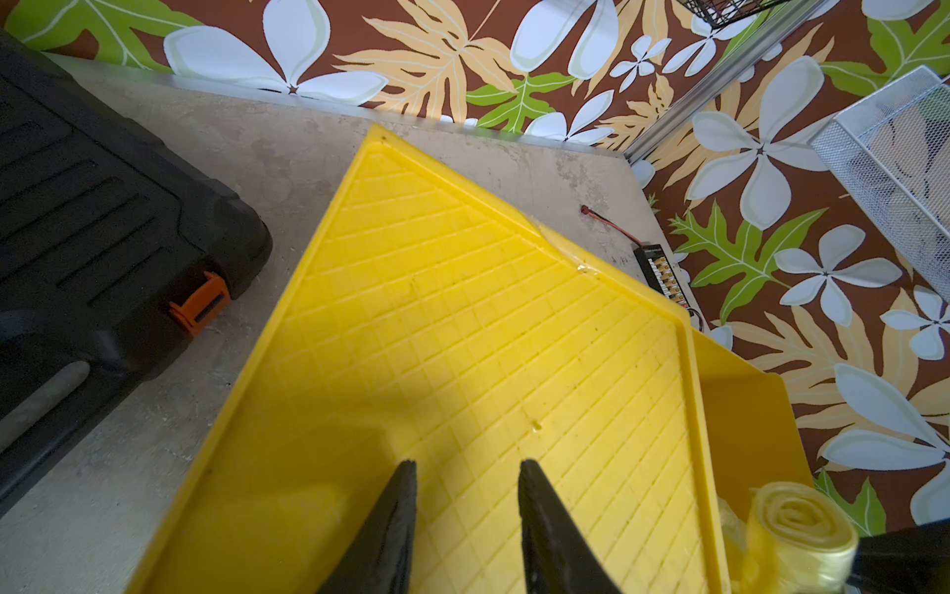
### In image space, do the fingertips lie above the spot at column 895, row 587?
Yes

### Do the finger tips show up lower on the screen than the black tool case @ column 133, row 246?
Yes

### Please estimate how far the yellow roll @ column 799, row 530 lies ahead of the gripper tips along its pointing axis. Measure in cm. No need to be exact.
4

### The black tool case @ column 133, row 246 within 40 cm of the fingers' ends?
Yes

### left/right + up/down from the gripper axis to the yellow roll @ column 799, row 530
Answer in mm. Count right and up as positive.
[+180, -103]

